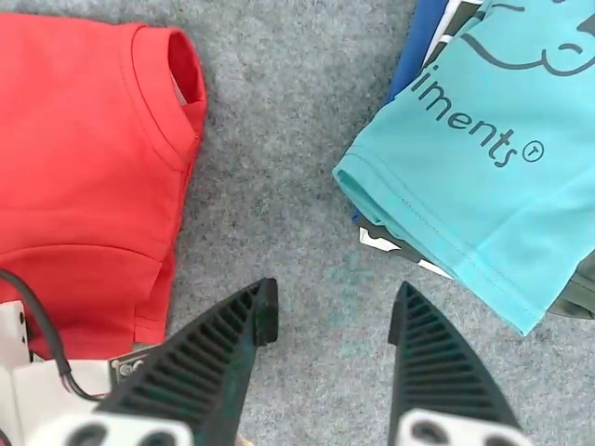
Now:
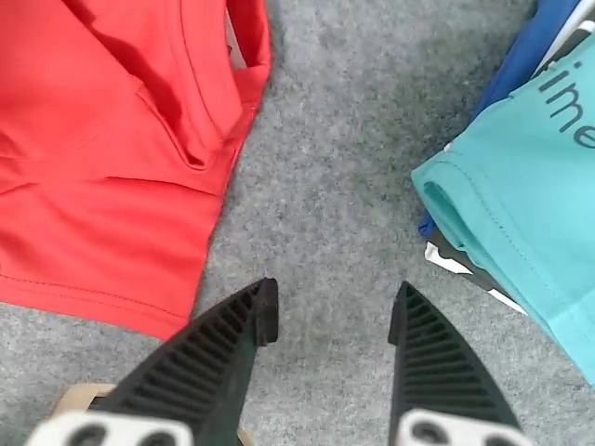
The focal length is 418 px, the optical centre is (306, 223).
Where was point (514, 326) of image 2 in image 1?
[451, 294]
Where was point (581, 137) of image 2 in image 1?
[454, 121]
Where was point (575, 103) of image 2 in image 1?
[442, 97]
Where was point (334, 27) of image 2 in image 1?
[254, 65]
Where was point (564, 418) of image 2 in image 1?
[514, 373]
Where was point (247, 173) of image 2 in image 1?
[200, 191]
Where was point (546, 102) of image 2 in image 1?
[419, 99]
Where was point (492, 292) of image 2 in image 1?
[421, 263]
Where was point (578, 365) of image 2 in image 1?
[488, 304]
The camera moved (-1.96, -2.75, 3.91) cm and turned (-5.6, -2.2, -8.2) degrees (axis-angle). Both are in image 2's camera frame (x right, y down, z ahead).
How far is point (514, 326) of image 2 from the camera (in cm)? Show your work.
Same point in image 1: (451, 294)
Lens distortion: small
With the camera's turn undone = (451, 294) rotated by (5.6, 2.2, 8.2) degrees = (458, 274)
Disparity in x = 458 − 514 = -56 px
Pixels from centre = 458 − 306 = 152 px
Depth = (focal length × move right − pixels from centre × move ahead) ÷ disparity = (418 × (-1.96) − 152 × 3.91) ÷ (-56) = (-819.28 − 594.32) ÷ (-56) = -1413.6 ÷ (-56) = 25.2 cm
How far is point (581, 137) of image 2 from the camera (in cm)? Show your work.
Same point in image 1: (454, 121)
Lens distortion: small
With the camera's turn undone = (454, 121) rotated by (5.6, 2.2, 8.2) degrees = (493, 99)
Disparity in x = 493 − 581 = -88 px
Pixels from centre = 493 − 306 = 187 px
Depth = (focal length × move right − pixels from centre × move ahead) ÷ disparity = (418 × (-1.96) − 187 × 3.91) ÷ (-88) = (-819.28 − 731.17) ÷ (-88) = -1550.45 ÷ (-88) = 17.6 cm
